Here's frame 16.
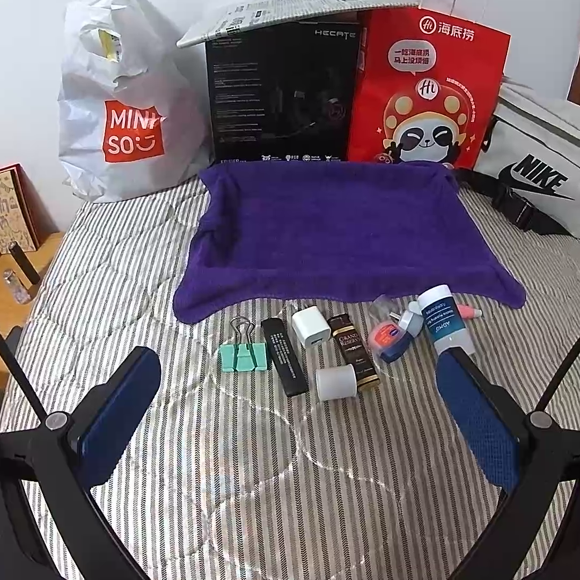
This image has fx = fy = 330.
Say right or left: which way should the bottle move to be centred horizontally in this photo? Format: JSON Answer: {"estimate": "left"}
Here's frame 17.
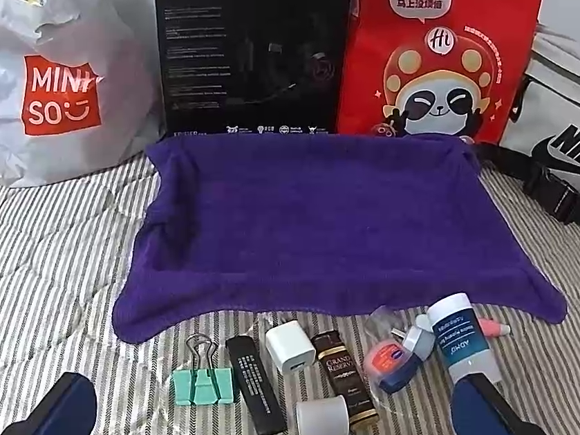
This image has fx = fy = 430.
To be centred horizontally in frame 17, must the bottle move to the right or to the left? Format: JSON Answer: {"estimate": "left"}
